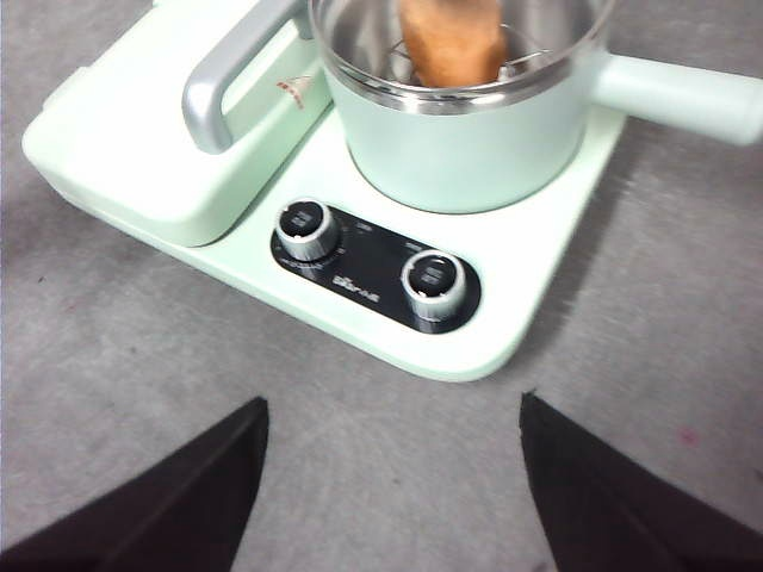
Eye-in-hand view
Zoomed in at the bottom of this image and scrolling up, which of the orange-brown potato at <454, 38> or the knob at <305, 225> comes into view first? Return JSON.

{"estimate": "the knob"}

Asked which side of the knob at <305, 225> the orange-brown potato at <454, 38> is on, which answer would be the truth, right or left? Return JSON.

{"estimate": "right"}

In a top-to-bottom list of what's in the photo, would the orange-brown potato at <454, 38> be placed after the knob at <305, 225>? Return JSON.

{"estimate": "no"}

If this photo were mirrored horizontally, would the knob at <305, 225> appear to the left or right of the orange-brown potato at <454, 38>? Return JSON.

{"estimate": "right"}

